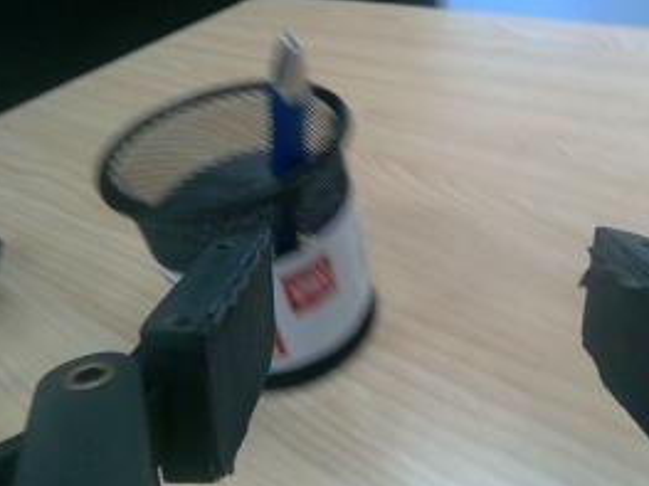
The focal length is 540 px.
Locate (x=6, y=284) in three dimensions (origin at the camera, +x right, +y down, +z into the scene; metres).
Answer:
(-0.178, 0.023, 0.323)

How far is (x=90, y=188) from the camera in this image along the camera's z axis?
0.39 meters

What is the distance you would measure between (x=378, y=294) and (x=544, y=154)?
146mm

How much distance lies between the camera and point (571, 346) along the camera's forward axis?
0.21 meters

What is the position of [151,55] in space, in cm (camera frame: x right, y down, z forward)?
(-18.1, -19.9, 58.7)

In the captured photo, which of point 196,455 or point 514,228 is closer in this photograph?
point 196,455

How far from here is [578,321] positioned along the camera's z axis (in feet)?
0.72

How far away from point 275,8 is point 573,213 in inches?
19.48

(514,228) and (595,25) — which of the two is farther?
(595,25)

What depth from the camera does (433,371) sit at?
0.22 meters

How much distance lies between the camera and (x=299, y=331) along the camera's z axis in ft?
0.68

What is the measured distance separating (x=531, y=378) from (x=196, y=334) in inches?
6.82

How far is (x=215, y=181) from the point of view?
0.20 m

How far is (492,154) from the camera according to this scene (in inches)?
12.82

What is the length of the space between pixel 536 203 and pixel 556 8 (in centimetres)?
167.0

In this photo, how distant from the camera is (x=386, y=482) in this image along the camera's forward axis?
0.19 m

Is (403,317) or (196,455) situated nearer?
(196,455)

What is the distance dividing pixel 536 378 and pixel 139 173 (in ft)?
0.56

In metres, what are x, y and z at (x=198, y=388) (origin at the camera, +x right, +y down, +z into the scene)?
(-0.016, 0.018, 0.070)

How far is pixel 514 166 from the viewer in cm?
31.1

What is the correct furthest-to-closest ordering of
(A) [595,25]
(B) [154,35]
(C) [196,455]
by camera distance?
(B) [154,35] > (A) [595,25] > (C) [196,455]

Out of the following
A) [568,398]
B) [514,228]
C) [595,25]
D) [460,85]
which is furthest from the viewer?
[595,25]

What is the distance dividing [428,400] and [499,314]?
0.174 ft
